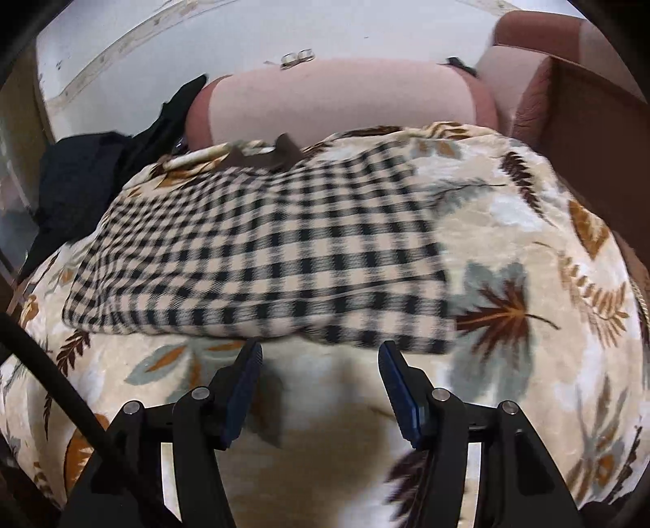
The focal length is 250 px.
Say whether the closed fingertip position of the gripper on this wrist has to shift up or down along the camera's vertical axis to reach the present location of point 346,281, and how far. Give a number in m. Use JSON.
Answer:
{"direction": "up", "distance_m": 0.035}

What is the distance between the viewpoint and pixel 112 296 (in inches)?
7.08

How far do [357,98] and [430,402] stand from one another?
1.833ft

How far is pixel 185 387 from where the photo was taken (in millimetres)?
162

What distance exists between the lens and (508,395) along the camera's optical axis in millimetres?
131

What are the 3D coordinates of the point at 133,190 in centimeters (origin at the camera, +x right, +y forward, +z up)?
(-42.1, 41.7, 19.9)

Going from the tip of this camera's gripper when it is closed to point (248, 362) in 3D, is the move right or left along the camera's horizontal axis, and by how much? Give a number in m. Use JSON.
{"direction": "left", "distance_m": 0.030}

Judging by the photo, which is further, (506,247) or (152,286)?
(506,247)

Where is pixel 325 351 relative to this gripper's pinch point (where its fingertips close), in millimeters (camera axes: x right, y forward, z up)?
(2, 49, -16)

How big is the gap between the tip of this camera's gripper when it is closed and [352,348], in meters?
0.054

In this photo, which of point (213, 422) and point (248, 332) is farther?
point (248, 332)

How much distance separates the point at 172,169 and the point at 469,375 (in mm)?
592

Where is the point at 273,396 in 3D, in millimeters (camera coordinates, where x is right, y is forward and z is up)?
(-33, 158, -81)

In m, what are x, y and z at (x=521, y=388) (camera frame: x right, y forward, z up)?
(0.151, 0.130, -0.083)

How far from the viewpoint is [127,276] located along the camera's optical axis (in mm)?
204

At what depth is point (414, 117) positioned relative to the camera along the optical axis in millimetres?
438

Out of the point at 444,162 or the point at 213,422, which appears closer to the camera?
the point at 213,422

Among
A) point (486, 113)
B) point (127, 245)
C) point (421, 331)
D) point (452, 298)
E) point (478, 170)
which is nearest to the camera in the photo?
point (421, 331)

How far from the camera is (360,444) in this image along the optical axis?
0.130m

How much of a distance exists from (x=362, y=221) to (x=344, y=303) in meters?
0.089

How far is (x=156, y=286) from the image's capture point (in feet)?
0.609

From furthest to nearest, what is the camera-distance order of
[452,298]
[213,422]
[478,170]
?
[478,170] > [452,298] > [213,422]

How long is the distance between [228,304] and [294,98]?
48.5 centimetres

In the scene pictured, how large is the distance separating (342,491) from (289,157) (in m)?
0.406

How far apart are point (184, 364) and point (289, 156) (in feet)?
1.071

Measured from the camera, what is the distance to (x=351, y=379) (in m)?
0.162

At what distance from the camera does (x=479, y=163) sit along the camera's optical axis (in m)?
0.369
